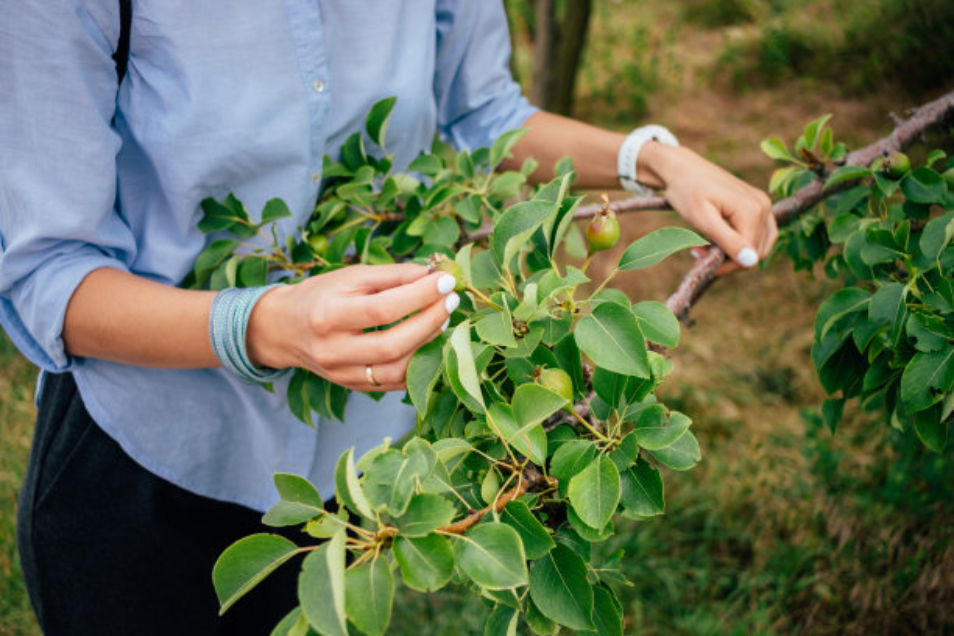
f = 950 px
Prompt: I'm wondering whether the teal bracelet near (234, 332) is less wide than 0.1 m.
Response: Yep.

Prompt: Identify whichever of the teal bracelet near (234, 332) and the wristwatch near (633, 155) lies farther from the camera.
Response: The wristwatch.

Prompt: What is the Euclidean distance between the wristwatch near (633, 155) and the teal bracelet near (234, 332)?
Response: 16 in.

